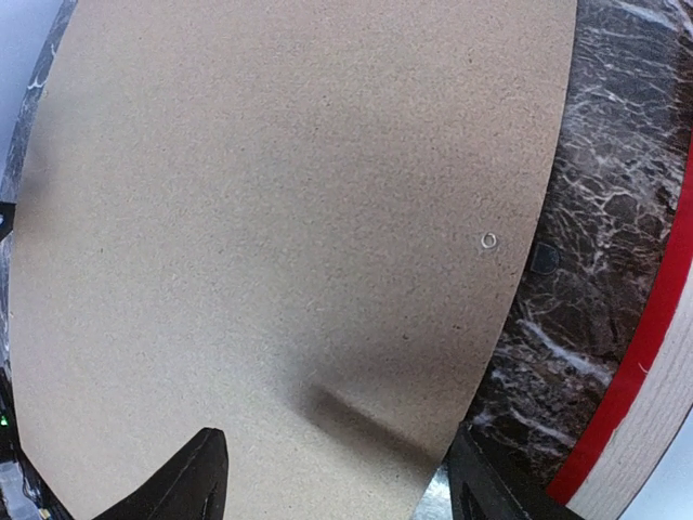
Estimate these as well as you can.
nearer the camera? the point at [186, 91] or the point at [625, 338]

The point at [625, 338].

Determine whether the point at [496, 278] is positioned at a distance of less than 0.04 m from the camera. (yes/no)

No.

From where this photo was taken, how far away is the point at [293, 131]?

0.116 m.

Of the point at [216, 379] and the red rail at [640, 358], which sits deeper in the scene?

The point at [216, 379].

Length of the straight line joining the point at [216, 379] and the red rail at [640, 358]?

0.139 m.

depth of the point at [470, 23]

0.092 m.

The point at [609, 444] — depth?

0.075 m.

